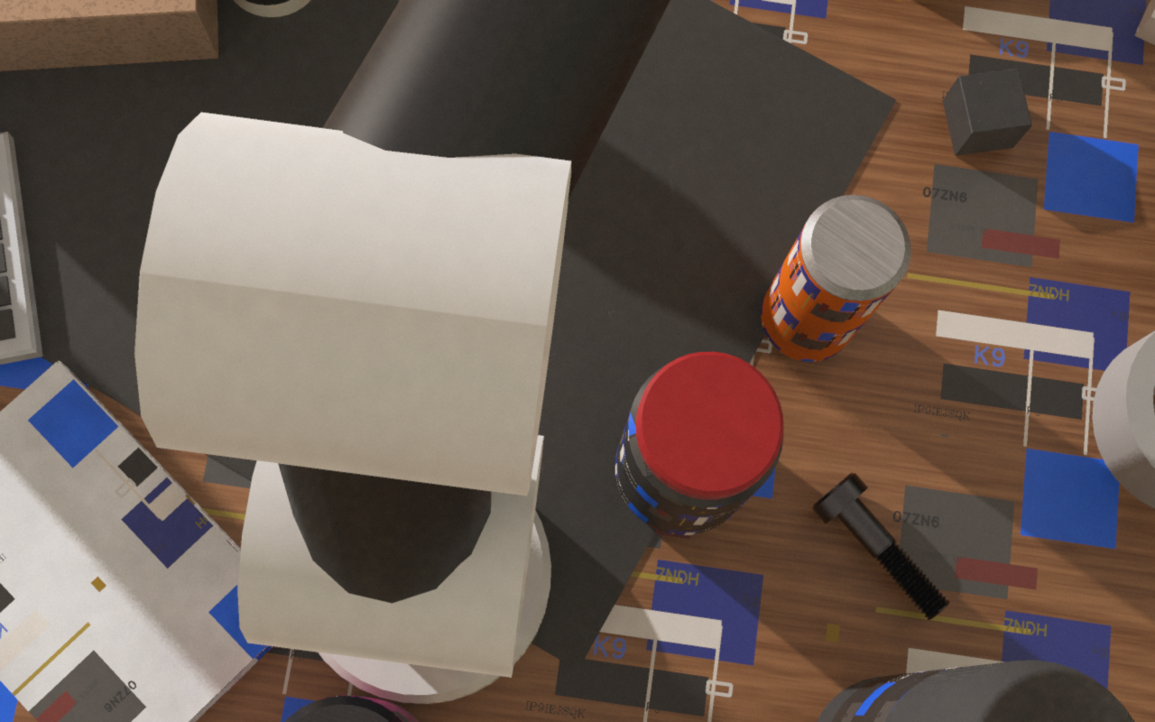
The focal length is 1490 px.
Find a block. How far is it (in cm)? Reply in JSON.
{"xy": [986, 112], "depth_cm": 83.7}
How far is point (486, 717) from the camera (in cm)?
78.5
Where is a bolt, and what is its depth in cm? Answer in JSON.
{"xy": [879, 542], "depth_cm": 79.1}
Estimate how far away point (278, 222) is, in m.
0.402
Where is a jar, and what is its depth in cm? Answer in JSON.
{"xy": [698, 442], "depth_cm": 68.6}
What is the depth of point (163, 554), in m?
0.780
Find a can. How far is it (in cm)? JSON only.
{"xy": [835, 277], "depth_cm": 70.6}
